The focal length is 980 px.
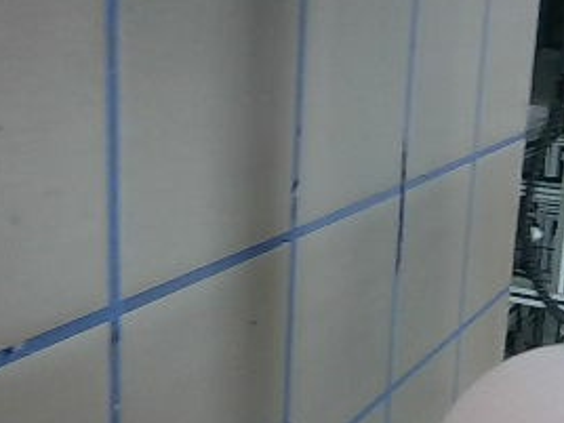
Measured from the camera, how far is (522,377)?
17.4 cm

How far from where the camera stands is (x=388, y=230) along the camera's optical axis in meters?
1.043

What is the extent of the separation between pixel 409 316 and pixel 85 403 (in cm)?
57.0

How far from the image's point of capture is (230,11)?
2.362 feet

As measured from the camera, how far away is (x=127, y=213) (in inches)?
25.45

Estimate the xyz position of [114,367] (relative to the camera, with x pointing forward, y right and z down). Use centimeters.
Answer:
(65.7, -11.1, 10.4)

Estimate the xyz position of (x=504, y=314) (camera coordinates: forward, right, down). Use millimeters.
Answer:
(1503, 348, 162)

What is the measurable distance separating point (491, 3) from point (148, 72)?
27.49 inches

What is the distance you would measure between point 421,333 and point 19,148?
0.724 meters

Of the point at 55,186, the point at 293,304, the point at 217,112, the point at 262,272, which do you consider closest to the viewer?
the point at 55,186

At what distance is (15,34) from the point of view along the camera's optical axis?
1.780 feet

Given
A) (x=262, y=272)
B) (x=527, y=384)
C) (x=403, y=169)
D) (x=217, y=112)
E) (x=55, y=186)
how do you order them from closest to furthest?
(x=527, y=384), (x=55, y=186), (x=217, y=112), (x=262, y=272), (x=403, y=169)

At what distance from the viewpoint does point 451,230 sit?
4.027ft

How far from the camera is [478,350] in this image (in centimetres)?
141.4

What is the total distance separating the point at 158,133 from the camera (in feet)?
2.179

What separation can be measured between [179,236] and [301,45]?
0.213m

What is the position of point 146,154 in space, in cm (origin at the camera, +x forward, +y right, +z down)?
(65.6, -8.9, -3.7)

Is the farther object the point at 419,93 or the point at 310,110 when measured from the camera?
the point at 419,93

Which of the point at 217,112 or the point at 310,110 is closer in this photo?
the point at 217,112

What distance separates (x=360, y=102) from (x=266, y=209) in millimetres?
187

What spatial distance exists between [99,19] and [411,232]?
0.578m

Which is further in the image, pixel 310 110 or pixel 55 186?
pixel 310 110

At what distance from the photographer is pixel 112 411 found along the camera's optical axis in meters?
0.661
